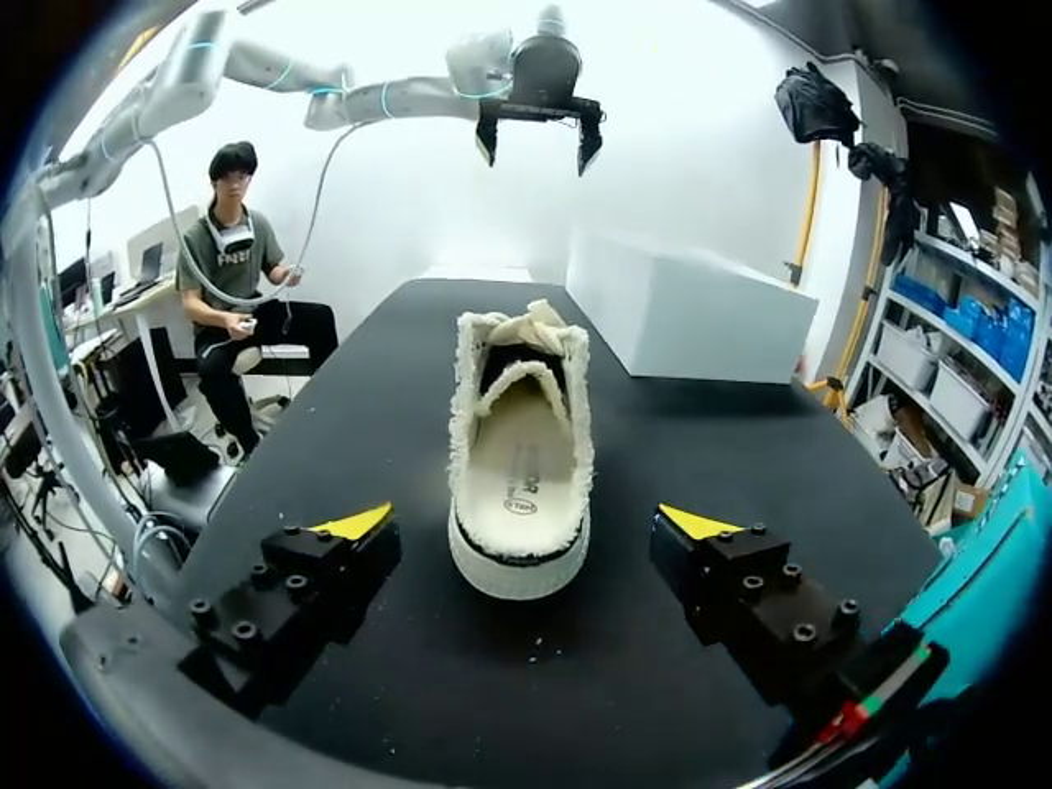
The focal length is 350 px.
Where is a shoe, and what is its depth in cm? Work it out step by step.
Location: (518, 449)
Opposite edges: (449, 450), (594, 450)
Size in pixels = 594 - 449 = 145 px
True size ≈ 7.8 cm
Depth = focal length * true size / size in pixels = 350 * 7.8 / 145 = 18.8 cm
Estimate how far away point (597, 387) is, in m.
0.355
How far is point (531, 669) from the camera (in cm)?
12.1
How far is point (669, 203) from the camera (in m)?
1.304
